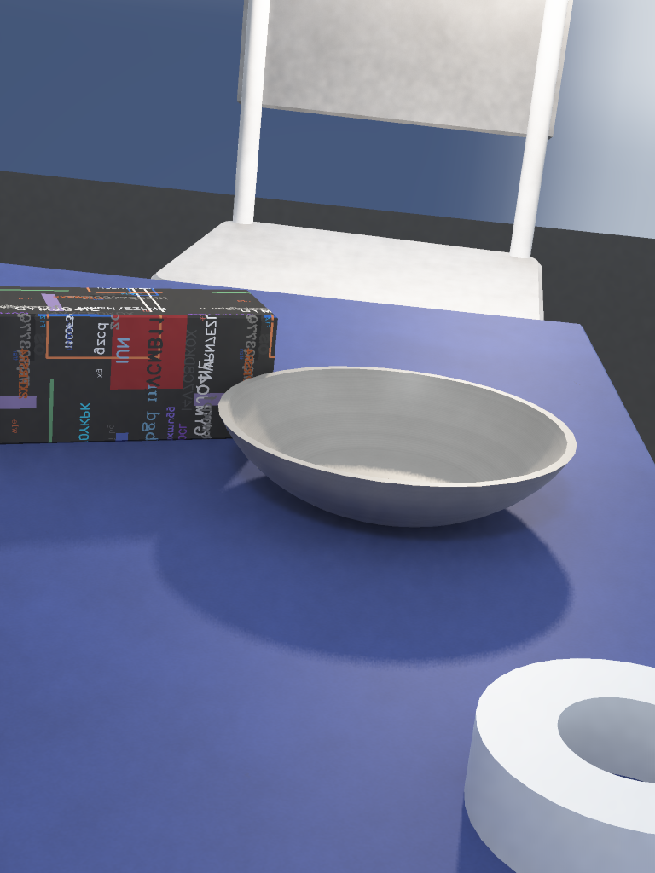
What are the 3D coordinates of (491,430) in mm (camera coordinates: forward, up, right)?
(464, 2, 57)

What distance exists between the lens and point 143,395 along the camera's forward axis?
1.501 ft

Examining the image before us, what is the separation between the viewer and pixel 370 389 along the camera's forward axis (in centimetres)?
48.0

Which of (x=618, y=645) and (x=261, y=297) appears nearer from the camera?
(x=618, y=645)

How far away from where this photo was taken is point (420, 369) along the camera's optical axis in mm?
582

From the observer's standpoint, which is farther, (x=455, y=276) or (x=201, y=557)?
(x=455, y=276)

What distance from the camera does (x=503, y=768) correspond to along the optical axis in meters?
0.26

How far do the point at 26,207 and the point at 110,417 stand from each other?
3.90 metres

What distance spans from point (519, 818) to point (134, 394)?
24.3 cm

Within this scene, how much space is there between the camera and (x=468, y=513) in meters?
0.40

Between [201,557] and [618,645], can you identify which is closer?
[618,645]

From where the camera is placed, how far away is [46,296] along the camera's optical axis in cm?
45.9

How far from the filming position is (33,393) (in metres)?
0.45

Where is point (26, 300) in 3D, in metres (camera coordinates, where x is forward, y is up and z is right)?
(0.451, 0.046, -0.102)

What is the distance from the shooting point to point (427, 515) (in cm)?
39.1

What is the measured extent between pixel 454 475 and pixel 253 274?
1.11 metres
